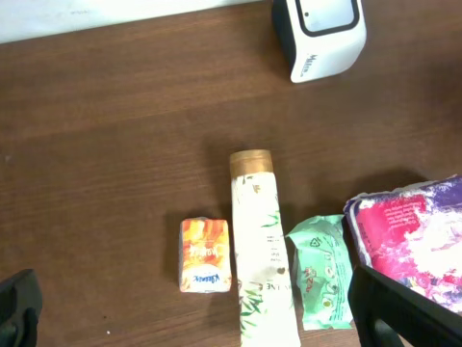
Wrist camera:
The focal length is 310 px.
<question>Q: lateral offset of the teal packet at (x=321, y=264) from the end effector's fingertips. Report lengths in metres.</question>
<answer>right by 0.125</answer>
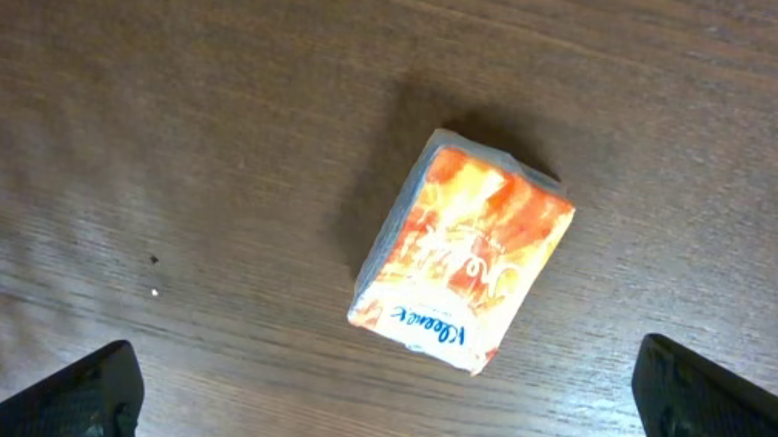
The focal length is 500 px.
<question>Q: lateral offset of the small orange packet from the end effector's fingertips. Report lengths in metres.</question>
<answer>right by 0.029</answer>
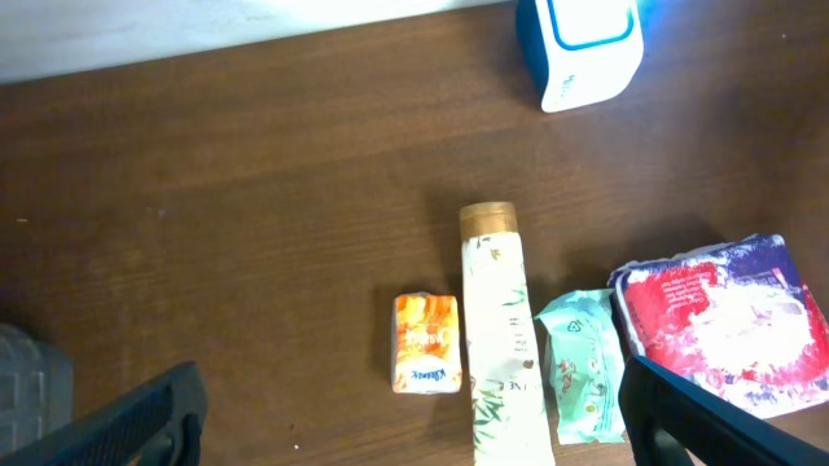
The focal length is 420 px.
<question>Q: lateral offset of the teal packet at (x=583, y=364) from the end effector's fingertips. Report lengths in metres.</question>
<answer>right by 0.126</answer>
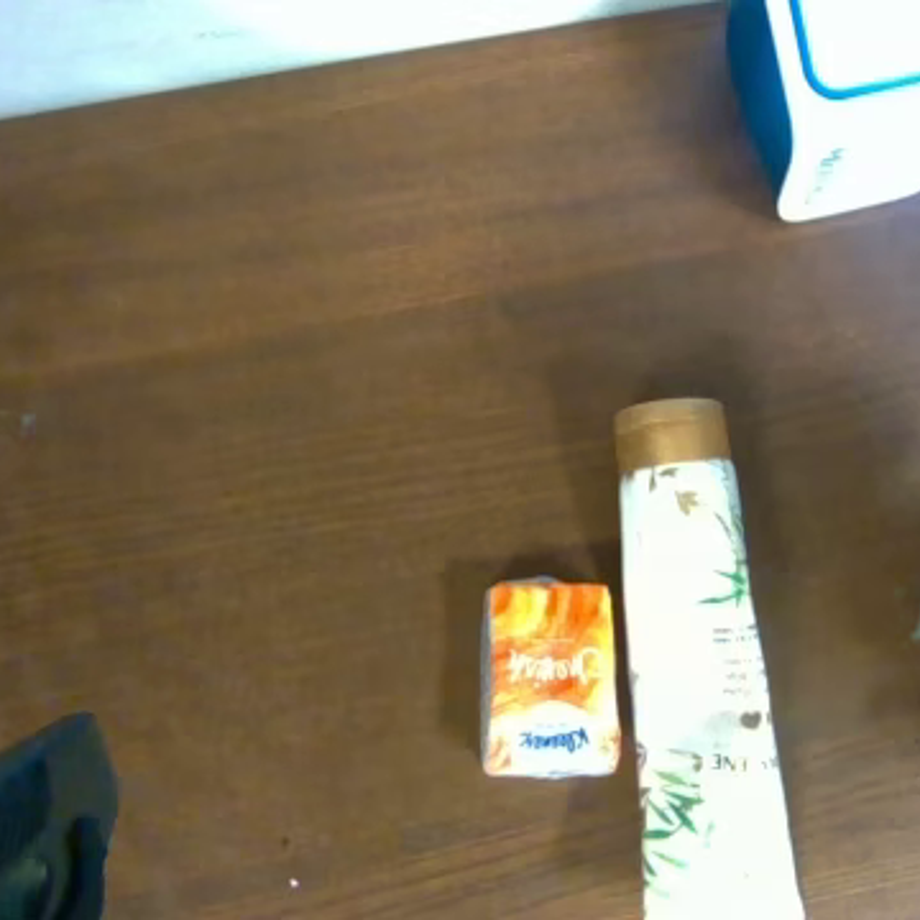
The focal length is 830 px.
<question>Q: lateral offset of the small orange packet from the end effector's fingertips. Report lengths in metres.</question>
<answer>right by 0.010</answer>
